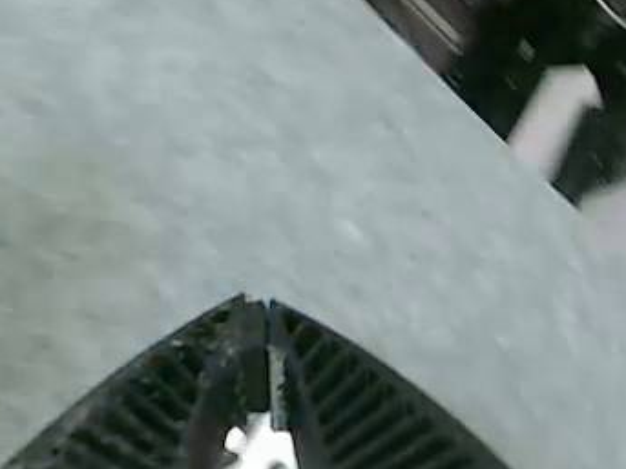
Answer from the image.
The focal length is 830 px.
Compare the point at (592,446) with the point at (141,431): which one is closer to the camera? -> the point at (141,431)
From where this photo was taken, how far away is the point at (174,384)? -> Somewhere near 11.4 cm.
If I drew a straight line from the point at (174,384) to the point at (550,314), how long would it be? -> They're about 31.9 cm apart.
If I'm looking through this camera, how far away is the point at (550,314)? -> I'd estimate 40.3 cm.
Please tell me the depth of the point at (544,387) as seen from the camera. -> Its depth is about 38.9 cm.
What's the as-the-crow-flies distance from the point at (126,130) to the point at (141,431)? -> 27.6 cm
